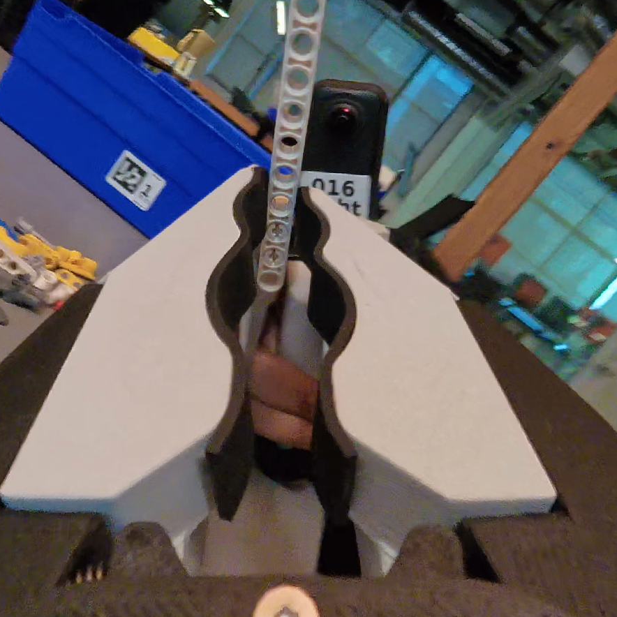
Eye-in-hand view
I'd like the distance from the camera to the pale grey perforated beam at (303, 34).
A. 38 cm B. 11 cm C. 20 cm
-> B
Which object, the point at (435, 370) or the point at (296, 432), has more distance to the camera?
A. the point at (435, 370) B. the point at (296, 432)
-> B
Tell me which of the point at (597, 537) and the point at (109, 282) sits nearer to the lens.
A. the point at (597, 537) B. the point at (109, 282)
-> A
From the point at (597, 537), how far is the pale grey perforated beam at (303, 34)?
A. 5 cm B. 10 cm
-> B
The point at (553, 525) is how far from the camera?
A. 7 cm B. 14 cm
-> A
distance from camera to the point at (162, 523)?
A. 12 cm B. 7 cm
-> B
Using depth, how far is the point at (435, 370) from the point at (296, 432)?
A. 19 cm B. 57 cm C. 33 cm D. 11 cm
-> A
